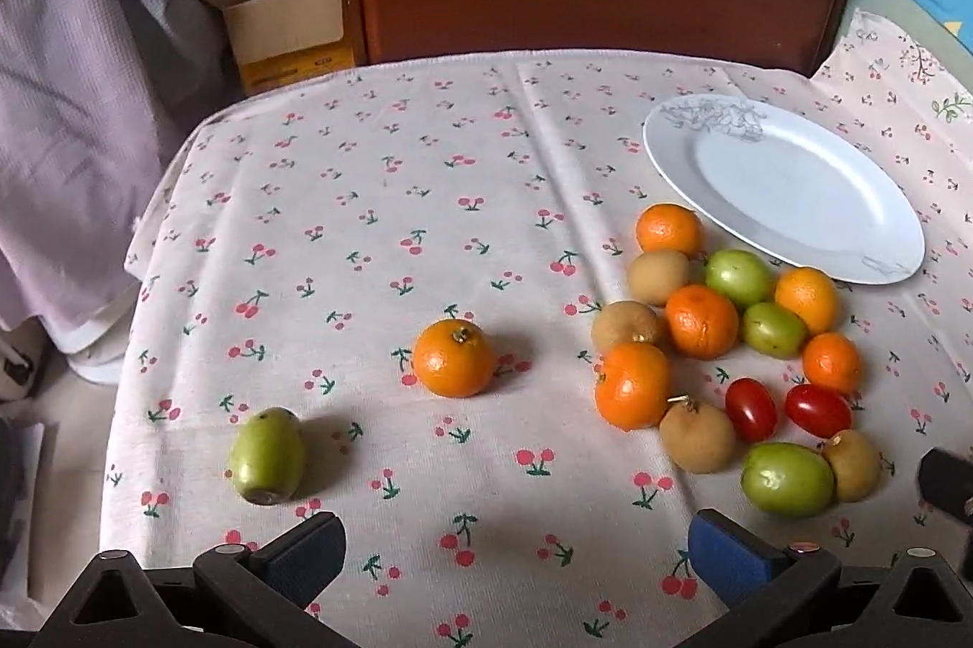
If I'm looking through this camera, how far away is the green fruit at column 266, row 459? I'd say 17 cm.
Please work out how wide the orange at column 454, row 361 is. Around 3 cm across.
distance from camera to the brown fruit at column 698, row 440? Roughly 18 cm from the viewpoint.
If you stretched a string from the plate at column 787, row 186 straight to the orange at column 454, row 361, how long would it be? Close to 26 cm.
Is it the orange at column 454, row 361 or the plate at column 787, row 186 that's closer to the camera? That would be the orange.
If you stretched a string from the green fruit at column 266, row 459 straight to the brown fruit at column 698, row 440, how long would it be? Roughly 15 cm in a straight line.
